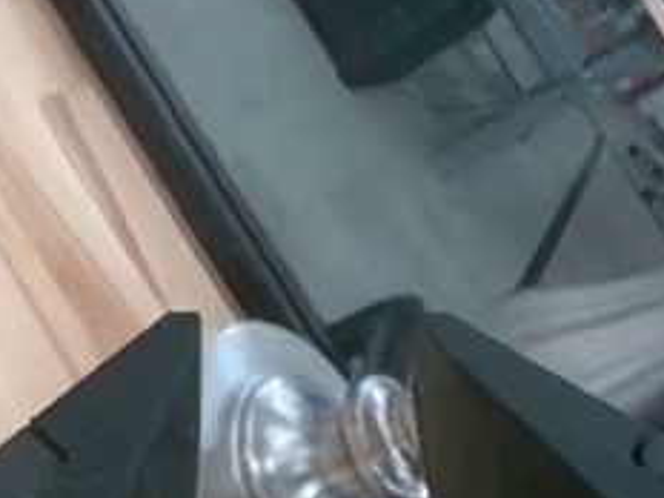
Query: How much distance separates the camera from the point at <270, 12>?
Result: about 2.619 meters
Query: Depth of the point at <35, 396> from the viewer?
Result: about 0.316 meters
Query: I want to know how far the point at <30, 496> is from the camera.
Result: about 0.062 meters
